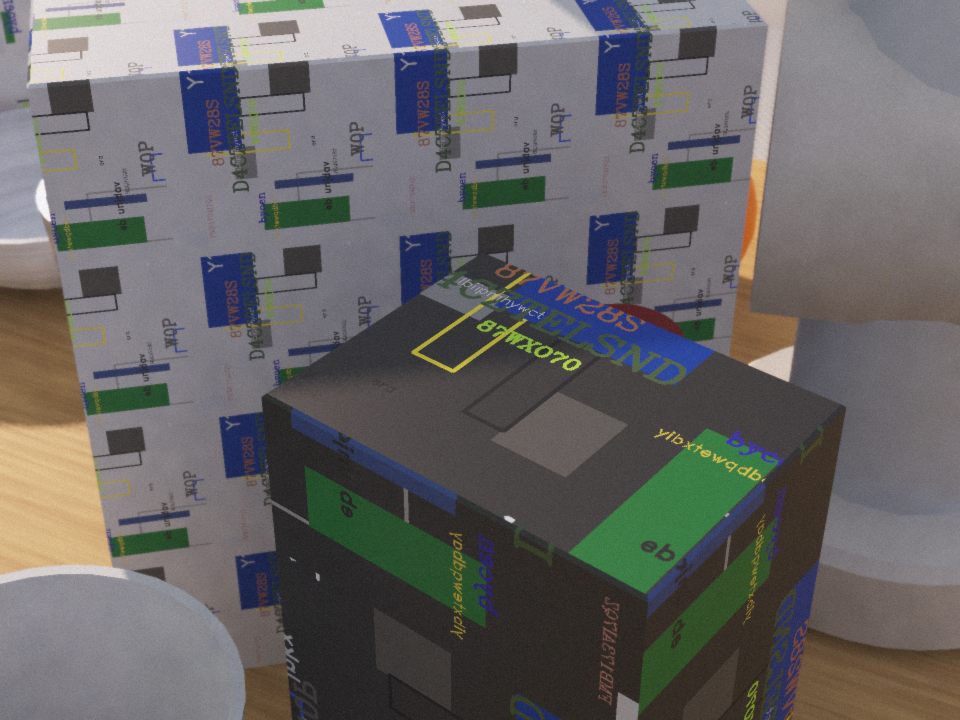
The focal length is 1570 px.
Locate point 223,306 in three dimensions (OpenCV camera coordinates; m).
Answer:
(-0.065, -0.014, 0.399)

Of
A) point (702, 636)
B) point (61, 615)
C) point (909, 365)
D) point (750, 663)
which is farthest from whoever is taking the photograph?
point (909, 365)

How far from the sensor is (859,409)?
1.530ft

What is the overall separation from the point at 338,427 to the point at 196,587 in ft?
0.546

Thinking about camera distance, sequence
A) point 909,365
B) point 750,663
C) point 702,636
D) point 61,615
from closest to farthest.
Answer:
point 702,636, point 750,663, point 61,615, point 909,365

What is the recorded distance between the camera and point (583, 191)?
40.2 cm

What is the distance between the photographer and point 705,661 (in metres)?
0.299

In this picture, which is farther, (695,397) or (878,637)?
(878,637)

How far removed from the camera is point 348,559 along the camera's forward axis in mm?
319

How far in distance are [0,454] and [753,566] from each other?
340mm

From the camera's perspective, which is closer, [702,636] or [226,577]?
[702,636]

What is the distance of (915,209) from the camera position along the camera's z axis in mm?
411

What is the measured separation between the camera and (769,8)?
2.800 meters

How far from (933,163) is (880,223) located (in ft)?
0.067

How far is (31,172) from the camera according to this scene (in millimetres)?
694

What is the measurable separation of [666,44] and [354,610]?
6.22 inches

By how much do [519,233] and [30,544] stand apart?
218 mm

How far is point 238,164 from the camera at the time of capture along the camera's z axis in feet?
1.236

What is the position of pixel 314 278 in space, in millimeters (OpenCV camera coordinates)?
(-42, -21, 400)

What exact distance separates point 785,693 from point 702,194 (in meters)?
0.132

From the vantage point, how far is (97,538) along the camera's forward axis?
1.713 feet

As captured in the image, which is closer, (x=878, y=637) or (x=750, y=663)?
(x=750, y=663)

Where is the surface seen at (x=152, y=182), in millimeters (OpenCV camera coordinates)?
(-78, -42, 375)
